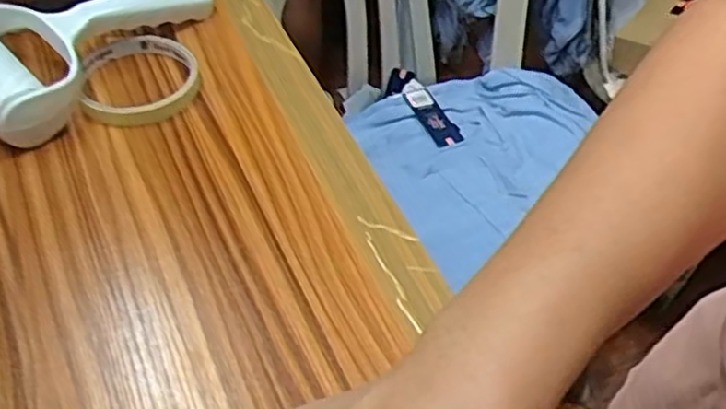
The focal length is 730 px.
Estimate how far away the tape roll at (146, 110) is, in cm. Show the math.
Edges: (85, 78), (201, 79)
Actual size ≈ 8.0 cm
Size in the image = √((201 − 85)² + (79 − 78)²) = 116 px
Depth = focal length × actual size ÷ size in the image = 730 × 8.0 ÷ 116 = 50.3 cm
